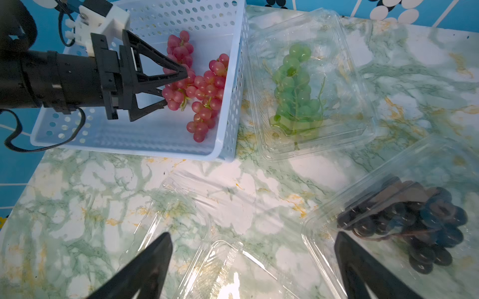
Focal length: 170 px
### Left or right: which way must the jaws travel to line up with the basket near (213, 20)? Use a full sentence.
To reach the basket near (213, 20), the hand has to go left.

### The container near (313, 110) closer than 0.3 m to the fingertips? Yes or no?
Yes

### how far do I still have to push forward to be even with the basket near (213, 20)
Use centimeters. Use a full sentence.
Along the gripper's pointing direction, the basket near (213, 20) lies ahead of the fingertips by 30.1 cm.

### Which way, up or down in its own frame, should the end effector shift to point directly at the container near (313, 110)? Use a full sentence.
In the tool frame, the vertical direction toward the container near (313, 110) is up.

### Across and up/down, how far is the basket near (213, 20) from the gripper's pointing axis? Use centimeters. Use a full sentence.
The in-plane displacement from the gripper axis to the basket near (213, 20) amounts to 6.7 cm left and 14.4 cm up.

